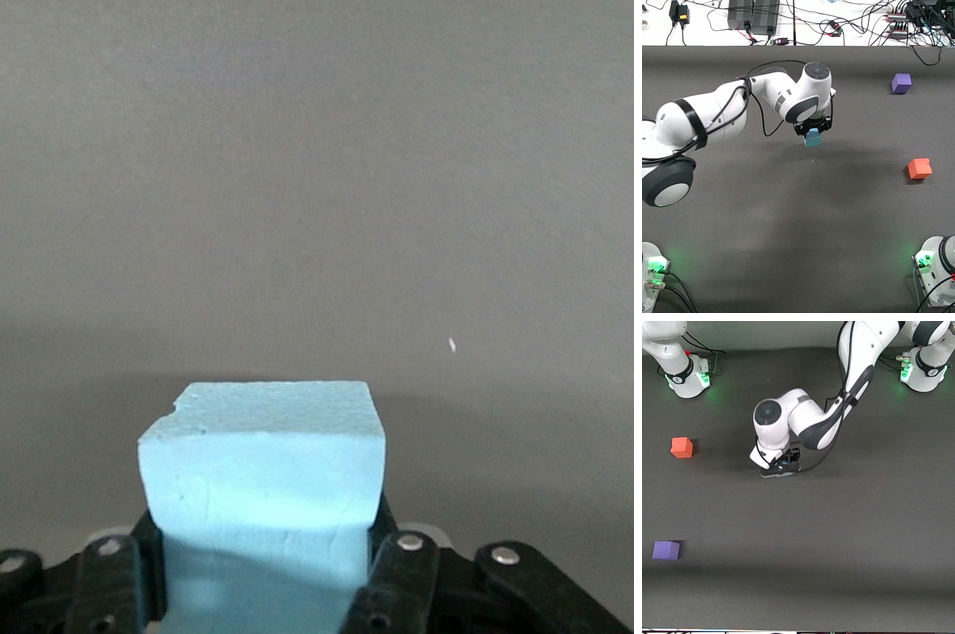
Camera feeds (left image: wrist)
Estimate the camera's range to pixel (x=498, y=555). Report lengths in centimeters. 11.0
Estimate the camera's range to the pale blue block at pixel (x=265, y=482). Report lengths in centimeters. 11.8
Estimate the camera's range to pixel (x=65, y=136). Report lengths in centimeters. 21.4
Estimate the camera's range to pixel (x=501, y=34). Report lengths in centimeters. 21.7
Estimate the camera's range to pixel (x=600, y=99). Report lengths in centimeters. 22.3
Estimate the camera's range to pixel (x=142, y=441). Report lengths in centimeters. 11.7
